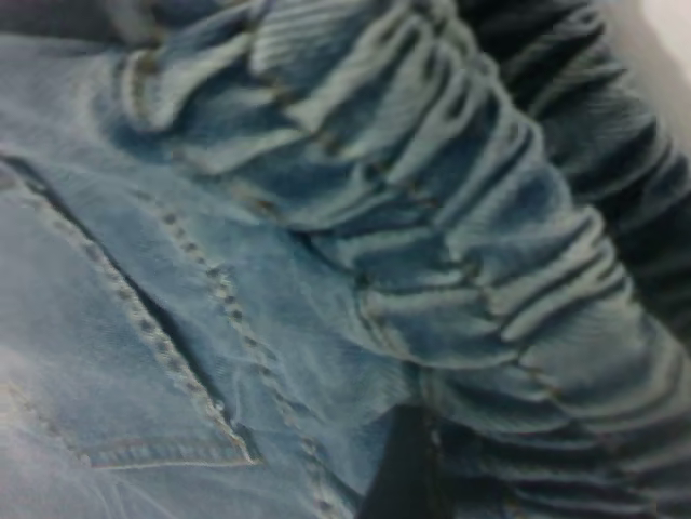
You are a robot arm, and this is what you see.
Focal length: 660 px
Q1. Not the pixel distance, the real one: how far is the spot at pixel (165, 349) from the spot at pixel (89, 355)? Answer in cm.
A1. 4.2 cm.

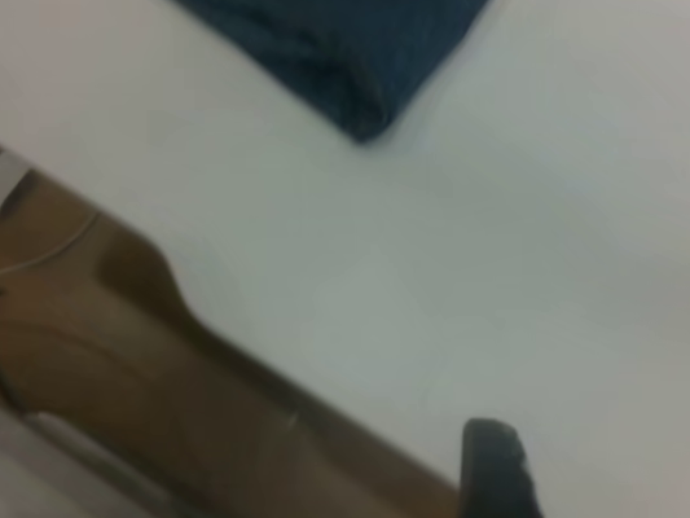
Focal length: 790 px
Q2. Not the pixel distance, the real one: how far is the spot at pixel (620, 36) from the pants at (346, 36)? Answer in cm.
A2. 15.6 cm.

